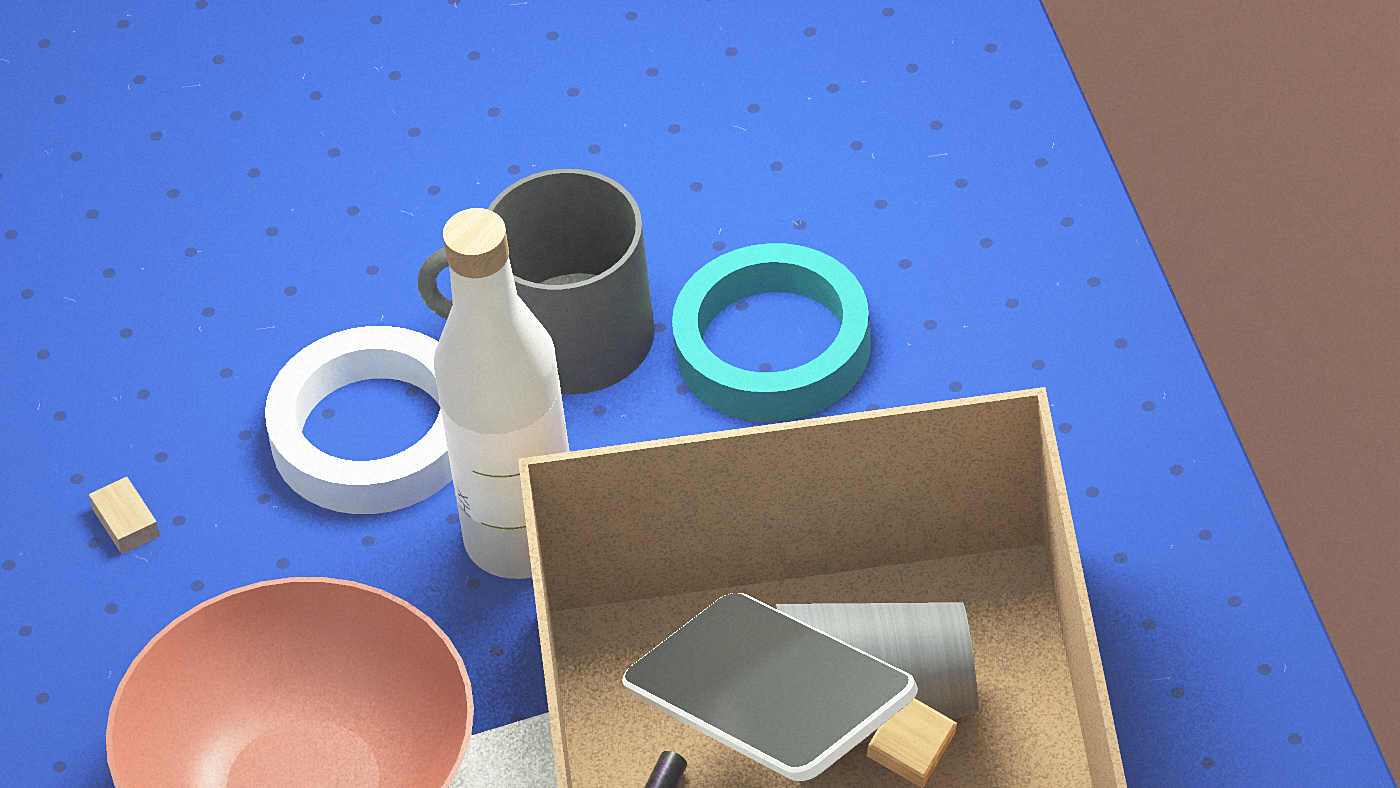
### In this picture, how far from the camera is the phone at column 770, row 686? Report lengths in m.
2.63

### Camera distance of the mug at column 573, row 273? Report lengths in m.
2.95

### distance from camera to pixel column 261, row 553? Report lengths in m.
2.84

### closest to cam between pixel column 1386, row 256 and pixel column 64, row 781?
pixel column 64, row 781

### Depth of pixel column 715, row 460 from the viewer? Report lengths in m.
2.73

